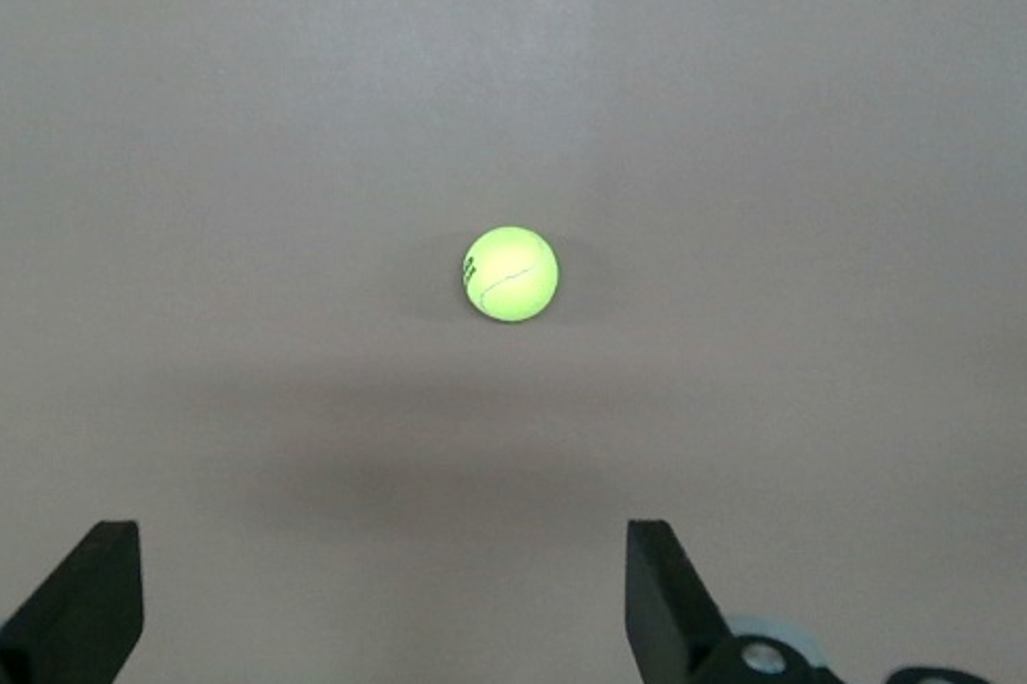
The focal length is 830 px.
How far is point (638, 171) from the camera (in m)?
0.603
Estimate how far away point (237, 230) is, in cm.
61.1
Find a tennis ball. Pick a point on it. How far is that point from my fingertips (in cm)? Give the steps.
Where the fingertips would meet: pixel (386, 537), depth ≈ 16.4 cm
Tennis ball: pixel (509, 264), depth ≈ 57.1 cm
Ahead = object depth - fingertip depth = 57.1 - 16.4 = 40.7 cm
Right of the fingertips ≈ 5.9 cm
Down from the fingertips ≈ -3.6 cm
Total distance = √(ahead² + right² + down²) = √(40.7² + 5.9² + (-3.6)²) = 41.3 cm
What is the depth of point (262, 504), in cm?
63.2
